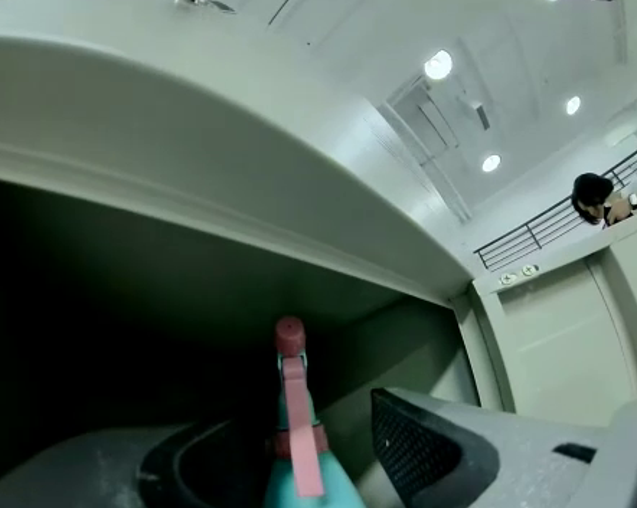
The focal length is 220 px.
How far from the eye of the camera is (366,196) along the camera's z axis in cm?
5.7

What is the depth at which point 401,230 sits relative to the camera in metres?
0.07

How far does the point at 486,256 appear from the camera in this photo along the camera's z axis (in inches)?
190.82

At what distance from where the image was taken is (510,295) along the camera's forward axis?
112mm

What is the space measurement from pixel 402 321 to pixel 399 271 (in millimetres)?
131

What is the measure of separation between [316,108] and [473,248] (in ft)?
20.92

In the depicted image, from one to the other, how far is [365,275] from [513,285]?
10.2 cm

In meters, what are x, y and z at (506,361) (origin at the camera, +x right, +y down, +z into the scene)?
(0.101, 0.054, 0.085)

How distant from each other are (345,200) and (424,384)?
0.18 m

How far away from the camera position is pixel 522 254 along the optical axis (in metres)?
4.15

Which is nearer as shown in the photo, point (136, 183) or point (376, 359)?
point (136, 183)

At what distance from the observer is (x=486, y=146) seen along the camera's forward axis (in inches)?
156.93

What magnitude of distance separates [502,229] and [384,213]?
21.062 feet

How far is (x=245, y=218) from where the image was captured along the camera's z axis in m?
0.05

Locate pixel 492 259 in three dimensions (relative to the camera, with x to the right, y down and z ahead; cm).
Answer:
(442.0, 1.6, 471.3)

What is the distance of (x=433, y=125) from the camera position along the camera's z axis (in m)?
3.78

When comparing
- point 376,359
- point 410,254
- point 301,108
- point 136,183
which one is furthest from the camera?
point 376,359

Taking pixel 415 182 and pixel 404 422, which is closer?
pixel 404 422

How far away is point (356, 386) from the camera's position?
0.685 ft

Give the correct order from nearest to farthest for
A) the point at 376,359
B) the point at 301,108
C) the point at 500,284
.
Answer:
1. the point at 301,108
2. the point at 500,284
3. the point at 376,359

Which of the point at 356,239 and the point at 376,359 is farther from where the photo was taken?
the point at 376,359

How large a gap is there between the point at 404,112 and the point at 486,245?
3774mm

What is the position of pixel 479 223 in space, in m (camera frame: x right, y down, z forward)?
(4.258, -0.926, 5.085)
